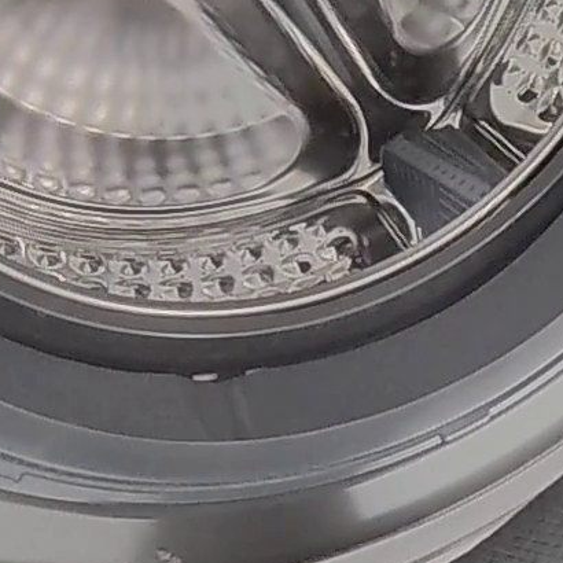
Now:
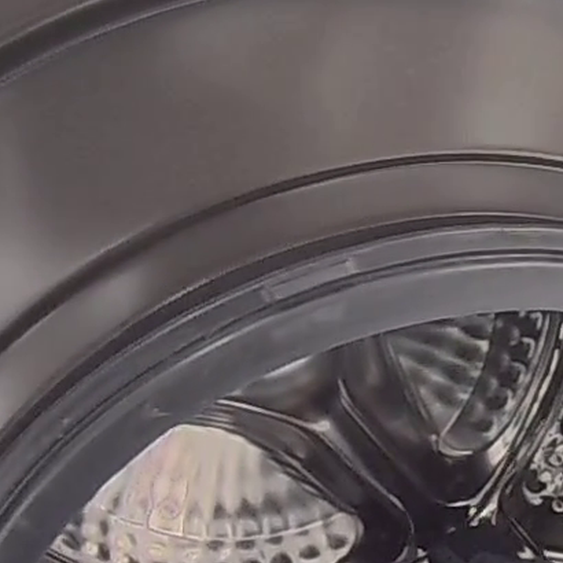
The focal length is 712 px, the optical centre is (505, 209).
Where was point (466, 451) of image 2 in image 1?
[429, 44]
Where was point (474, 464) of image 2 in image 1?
[437, 63]
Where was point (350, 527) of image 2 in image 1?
[297, 124]
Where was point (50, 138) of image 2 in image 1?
out of view
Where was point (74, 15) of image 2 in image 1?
out of view
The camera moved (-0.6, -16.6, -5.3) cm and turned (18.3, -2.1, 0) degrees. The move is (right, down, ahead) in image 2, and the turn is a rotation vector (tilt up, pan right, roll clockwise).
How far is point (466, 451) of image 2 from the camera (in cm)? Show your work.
In image 1: (429, 44)
Lens distortion: too large to triangulate
Depth ≈ 59.1 cm
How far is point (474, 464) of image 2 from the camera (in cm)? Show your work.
In image 1: (437, 63)
Lens distortion: too large to triangulate
Depth ≈ 59.7 cm
